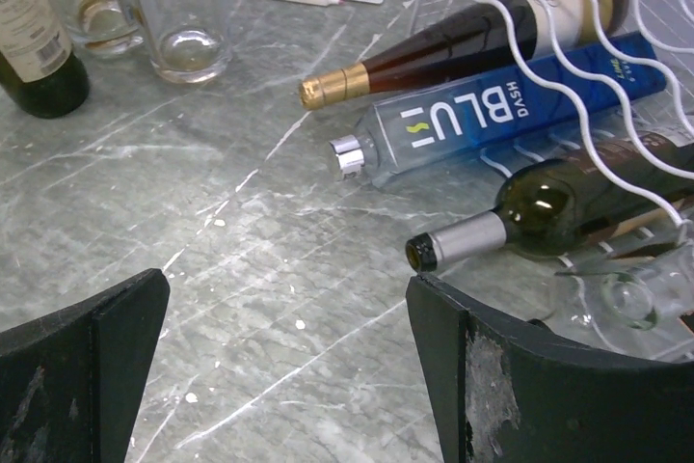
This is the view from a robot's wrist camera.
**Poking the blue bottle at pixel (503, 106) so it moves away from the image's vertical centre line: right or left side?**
left

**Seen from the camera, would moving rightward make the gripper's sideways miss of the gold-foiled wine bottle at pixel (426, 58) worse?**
no

